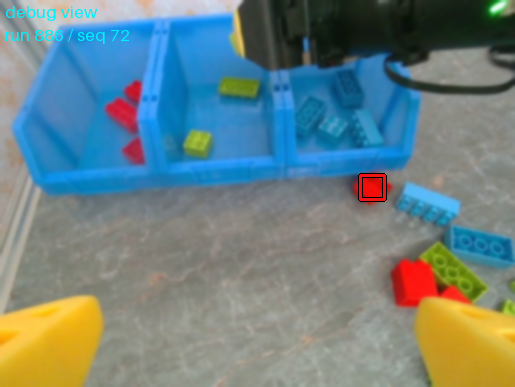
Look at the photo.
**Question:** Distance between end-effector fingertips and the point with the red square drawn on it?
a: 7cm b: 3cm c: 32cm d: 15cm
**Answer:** c

